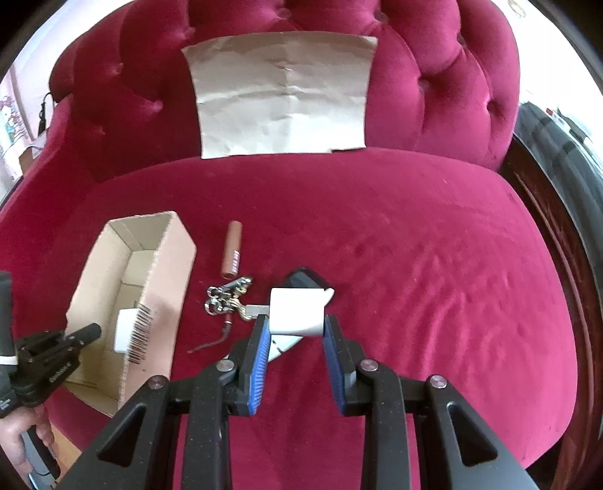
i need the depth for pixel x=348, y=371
Its depth is about 7.2 cm.
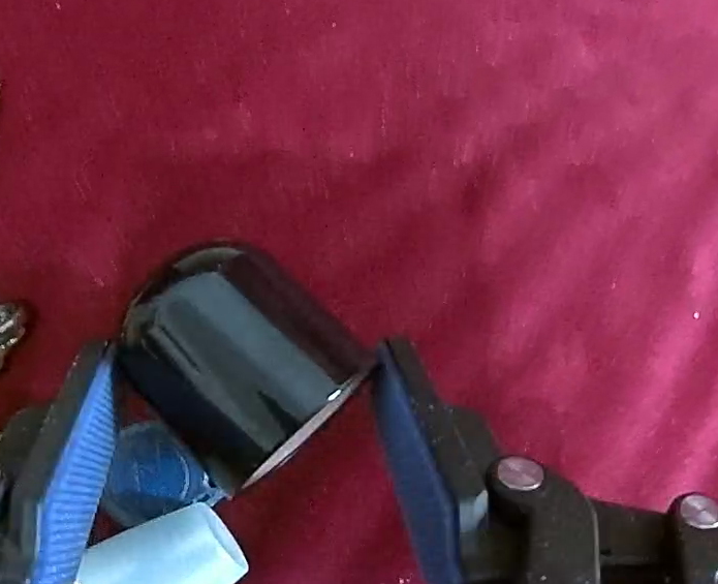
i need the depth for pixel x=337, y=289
Its depth is about 15.8 cm.
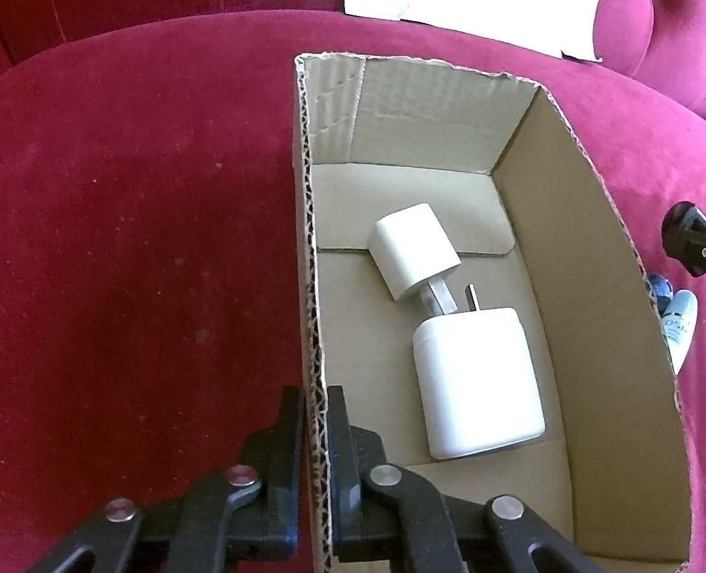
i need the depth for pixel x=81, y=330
Its depth is about 14.0 cm.
